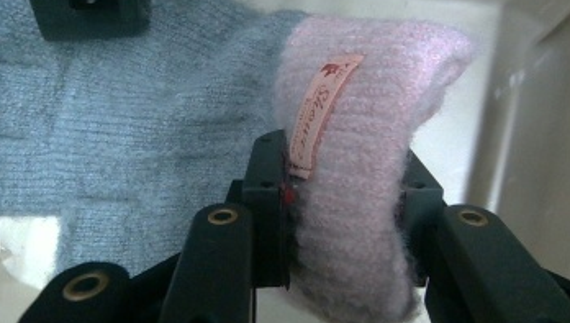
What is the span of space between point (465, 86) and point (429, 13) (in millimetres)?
34

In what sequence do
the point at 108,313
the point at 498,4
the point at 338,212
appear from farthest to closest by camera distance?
the point at 498,4 > the point at 338,212 > the point at 108,313

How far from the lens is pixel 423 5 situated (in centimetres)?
14.5

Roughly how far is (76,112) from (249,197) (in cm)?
8.3

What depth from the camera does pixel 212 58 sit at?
130 millimetres

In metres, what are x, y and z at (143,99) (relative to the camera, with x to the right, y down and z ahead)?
(-0.049, -0.022, 0.123)

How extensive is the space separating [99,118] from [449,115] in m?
0.130

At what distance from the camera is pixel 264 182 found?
7.7 centimetres

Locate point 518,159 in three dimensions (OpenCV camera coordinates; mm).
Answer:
(87, -1, 130)

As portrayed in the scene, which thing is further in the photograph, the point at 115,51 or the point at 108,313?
the point at 115,51

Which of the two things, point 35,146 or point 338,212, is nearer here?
point 338,212

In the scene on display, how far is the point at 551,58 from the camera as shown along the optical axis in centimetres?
12.9

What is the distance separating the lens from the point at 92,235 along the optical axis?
0.375ft

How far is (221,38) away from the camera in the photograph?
0.435ft

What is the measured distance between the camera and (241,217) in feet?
0.230

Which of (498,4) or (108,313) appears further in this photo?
(498,4)

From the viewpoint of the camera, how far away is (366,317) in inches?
3.16

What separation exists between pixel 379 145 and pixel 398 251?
23mm

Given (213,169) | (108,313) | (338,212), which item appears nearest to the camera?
(108,313)

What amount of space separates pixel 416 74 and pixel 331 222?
3.9 centimetres

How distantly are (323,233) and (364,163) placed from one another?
0.019m

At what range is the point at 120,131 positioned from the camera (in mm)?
120

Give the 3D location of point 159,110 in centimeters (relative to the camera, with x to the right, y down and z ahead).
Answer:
(-4.2, -1.7, 12.0)
